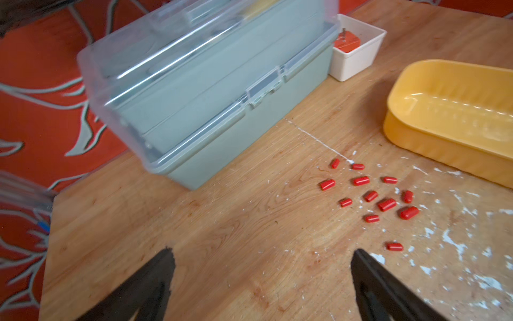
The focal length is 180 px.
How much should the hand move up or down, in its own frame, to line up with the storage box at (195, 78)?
65mm up
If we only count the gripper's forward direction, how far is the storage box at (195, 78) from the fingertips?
195mm
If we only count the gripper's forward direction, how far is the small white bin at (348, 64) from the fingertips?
366mm
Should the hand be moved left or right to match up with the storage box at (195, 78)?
Left
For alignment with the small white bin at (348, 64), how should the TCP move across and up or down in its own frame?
191mm to the right; 76mm up
